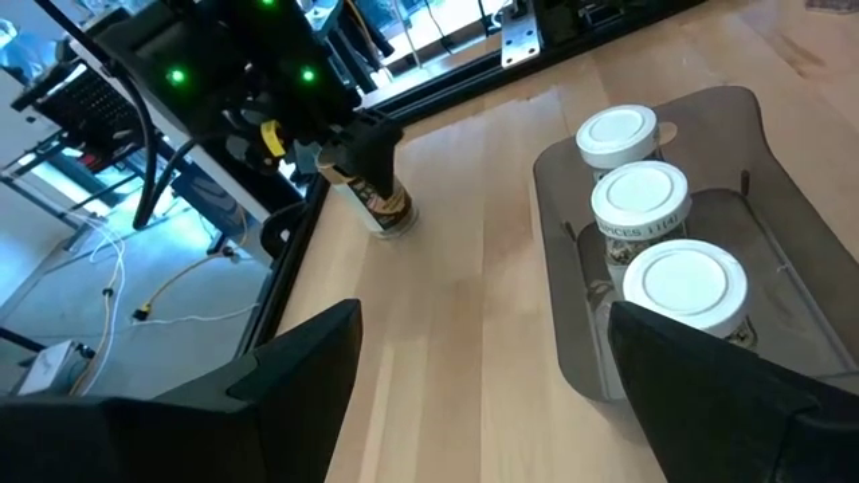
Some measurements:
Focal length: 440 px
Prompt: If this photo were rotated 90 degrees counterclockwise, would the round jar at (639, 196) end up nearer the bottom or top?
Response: top

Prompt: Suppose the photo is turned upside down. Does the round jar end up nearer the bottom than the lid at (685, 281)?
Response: yes

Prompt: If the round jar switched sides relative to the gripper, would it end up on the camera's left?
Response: yes

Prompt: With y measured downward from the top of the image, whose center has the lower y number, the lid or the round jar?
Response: the round jar

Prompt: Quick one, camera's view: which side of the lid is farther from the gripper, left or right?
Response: right

